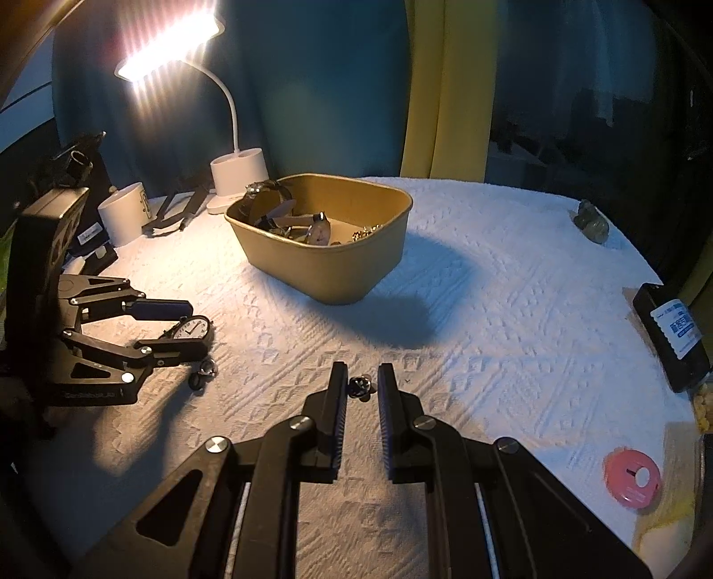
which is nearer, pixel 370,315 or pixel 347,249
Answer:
The nearer one is pixel 347,249.
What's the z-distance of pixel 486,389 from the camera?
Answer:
It's about 14.7 cm away.
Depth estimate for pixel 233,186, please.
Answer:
Somewhere near 38.4 cm.
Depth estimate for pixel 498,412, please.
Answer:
Its depth is about 13.5 cm.
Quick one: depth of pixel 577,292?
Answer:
The camera is 19.8 cm from pixel 577,292.
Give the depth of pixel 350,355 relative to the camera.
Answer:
Depth: 17.5 cm.
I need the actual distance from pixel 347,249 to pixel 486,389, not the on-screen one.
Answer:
Close to 12.3 cm.
